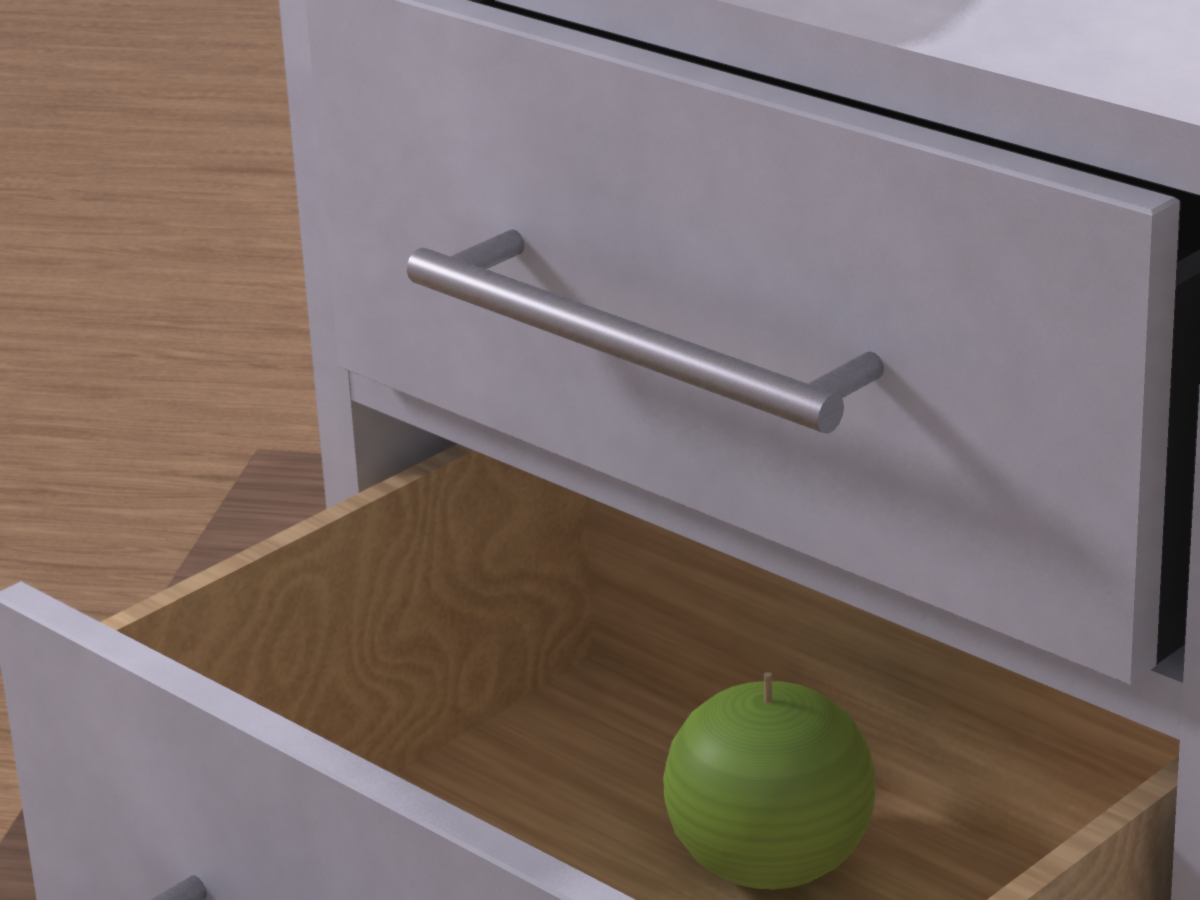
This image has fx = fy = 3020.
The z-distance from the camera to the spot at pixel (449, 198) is 92.2 cm.
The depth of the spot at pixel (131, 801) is 89.7 cm.
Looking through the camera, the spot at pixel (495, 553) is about 106.4 cm away.
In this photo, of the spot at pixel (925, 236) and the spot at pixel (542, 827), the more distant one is the spot at pixel (542, 827).
